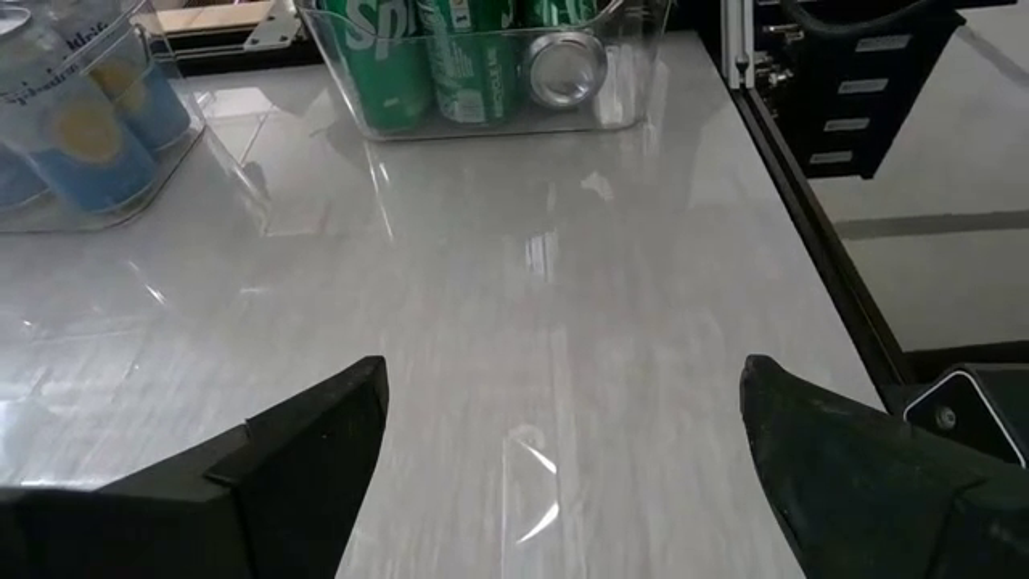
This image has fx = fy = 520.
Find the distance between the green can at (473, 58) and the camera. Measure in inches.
13.8
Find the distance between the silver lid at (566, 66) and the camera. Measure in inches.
14.2
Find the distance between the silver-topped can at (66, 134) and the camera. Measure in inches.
13.3
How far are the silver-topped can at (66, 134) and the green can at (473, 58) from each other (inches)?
10.7
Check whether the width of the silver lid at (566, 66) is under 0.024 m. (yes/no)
No
